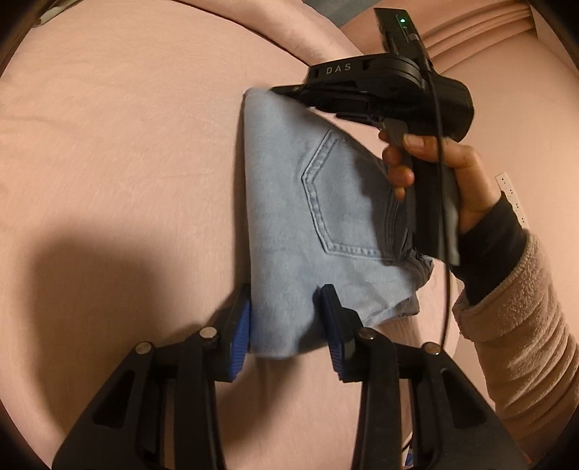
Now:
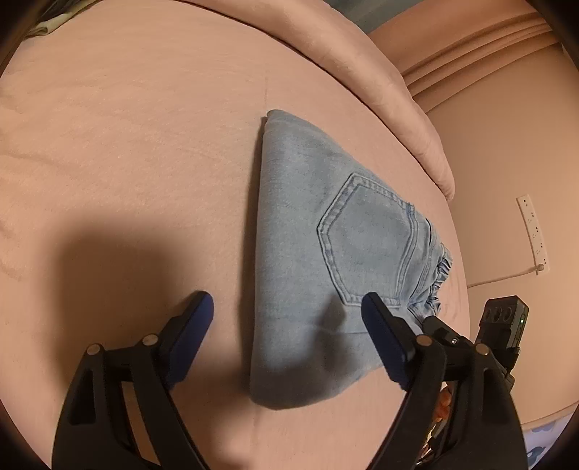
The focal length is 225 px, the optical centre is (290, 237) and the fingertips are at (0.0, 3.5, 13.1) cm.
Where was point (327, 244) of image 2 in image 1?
[312, 192]
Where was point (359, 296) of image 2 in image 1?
[345, 246]
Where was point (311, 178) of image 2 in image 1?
[291, 137]
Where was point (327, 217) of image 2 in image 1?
[311, 167]
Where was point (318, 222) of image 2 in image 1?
[303, 172]
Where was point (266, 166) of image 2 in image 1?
[249, 129]
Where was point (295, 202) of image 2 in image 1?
[279, 156]
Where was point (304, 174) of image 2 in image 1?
[285, 133]
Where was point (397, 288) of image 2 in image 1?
[387, 242]
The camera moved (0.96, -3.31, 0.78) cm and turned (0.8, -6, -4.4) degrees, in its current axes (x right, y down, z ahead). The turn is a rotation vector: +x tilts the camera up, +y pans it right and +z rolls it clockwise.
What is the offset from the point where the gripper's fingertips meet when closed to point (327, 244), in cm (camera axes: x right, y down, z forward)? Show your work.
Same point in image 1: (312, 192)
Lens distortion: small
Corrected for the turn = (312, 192) rotated by (-0.8, 6, 4.4) degrees = (339, 197)
Shift in y = 197 - 244 = -47 px
Pixels from centre = 197 - 237 = -40 px
Depth = (focal length × move down - pixels from centre × move ahead) / shift = (225 × (-3.31) - (-40) × 0.78) / (-47) = (-744.75 - (-31.2)) / (-47) = -713.55 / (-47) = 15.2 cm
Right of the camera = (x - centre x) × depth / focal length = (327 - 290) × 15.2 / 225 = 2.5 cm
Down from the camera = (y - centre y) × depth / focal length = (244 - 237) × 15.2 / 225 = 0.5 cm
From the fingertips = (right, down, depth) - fingertips = (2.5, 0.5, 15.2) - (0.0, 3.5, 13.1) = (2.5, -3.0, 2.1) cm
Would closing now pinch that exact spot? no
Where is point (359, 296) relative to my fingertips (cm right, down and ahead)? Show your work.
Same point in image 1: (345, 246)
Lens distortion: too large to triangulate
Depth ≈ 14.7 cm
Right of the camera ≈ 4.8 cm
Down from the camera ≈ 4.1 cm
From the fingertips = (right, down, depth) - fingertips = (4.8, 4.1, 14.7) - (0.0, 3.5, 13.1) = (4.8, 0.6, 1.6) cm
Would closing now pinch that exact spot? maybe
